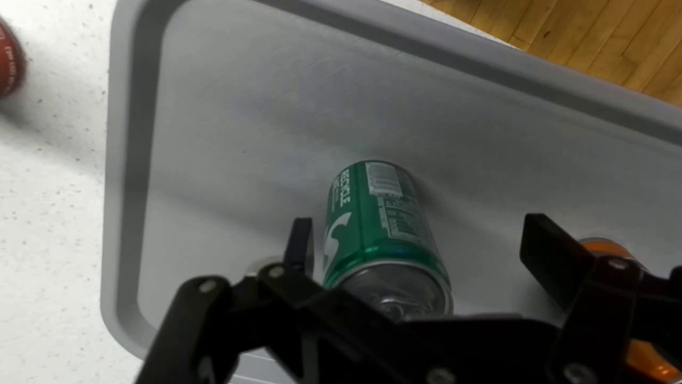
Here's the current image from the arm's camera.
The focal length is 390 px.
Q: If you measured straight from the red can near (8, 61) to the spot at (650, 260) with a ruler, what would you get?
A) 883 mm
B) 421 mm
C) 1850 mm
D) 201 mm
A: B
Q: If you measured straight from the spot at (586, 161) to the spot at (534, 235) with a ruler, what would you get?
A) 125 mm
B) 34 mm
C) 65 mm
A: A
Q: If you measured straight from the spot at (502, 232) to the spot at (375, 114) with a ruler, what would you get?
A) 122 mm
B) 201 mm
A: A
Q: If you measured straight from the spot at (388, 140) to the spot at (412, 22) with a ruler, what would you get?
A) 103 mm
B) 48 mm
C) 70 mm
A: C
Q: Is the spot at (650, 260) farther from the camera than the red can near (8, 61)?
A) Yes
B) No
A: A
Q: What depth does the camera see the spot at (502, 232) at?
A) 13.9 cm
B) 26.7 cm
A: B
